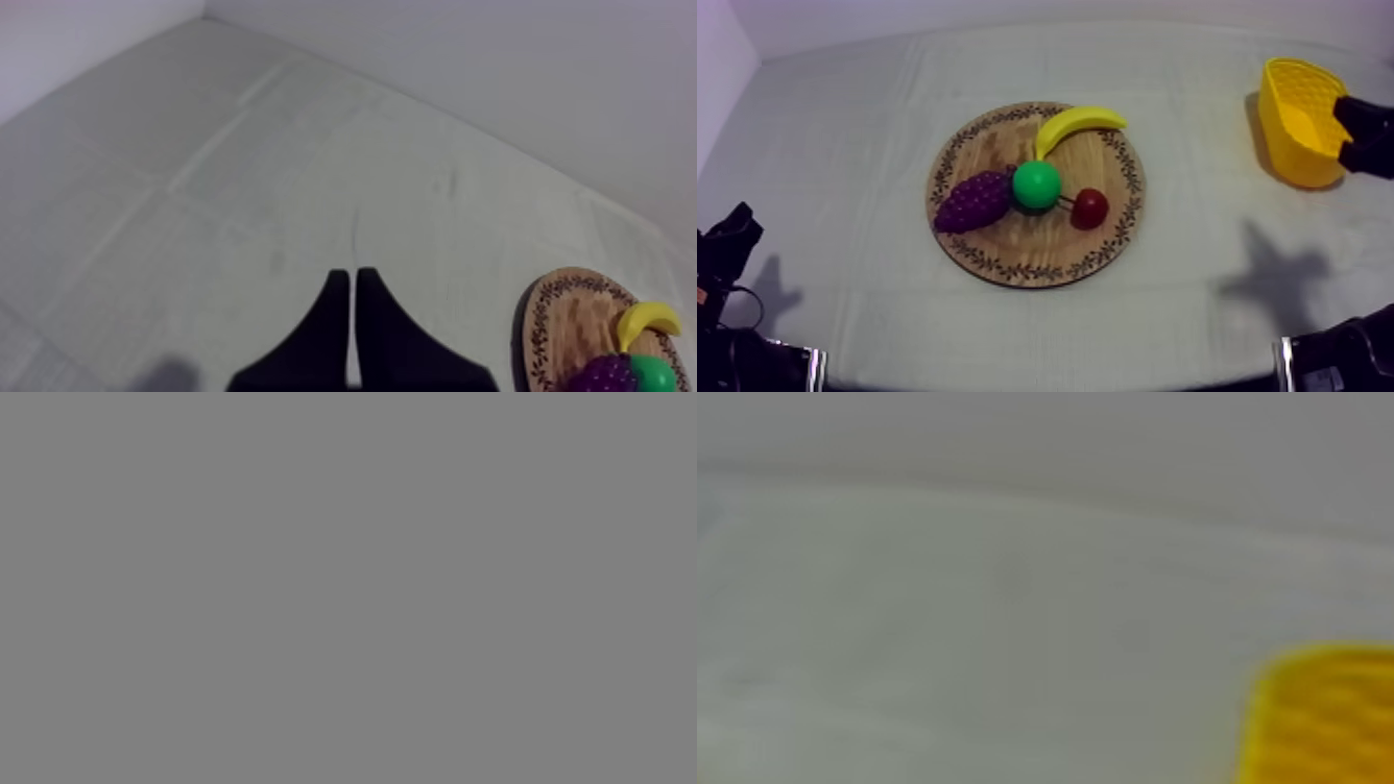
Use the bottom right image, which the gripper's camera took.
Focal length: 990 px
So how far away from us is pixel 872,567 in this picture (centimeters)? Spell it out.
Fifty-nine centimetres
Tell me the distance from the viewpoint to pixel 1387,764. (Unit: centimeters) Spell it out.
Forty-five centimetres
Work out how far pixel 771,595 is from the camera's viewpoint. (Unit: centimeters) Spell it out.
Fifty-seven centimetres
farther from camera: pixel 1322,549 than pixel 826,658? Write 1 for yes and 0 for no.
1
Quick one: depth of pixel 1164,540 (centimeters)? Spell it out.
Sixty-three centimetres
Camera distance of pixel 1269,603 (centimeters)? Spell it out.
Fifty-nine centimetres
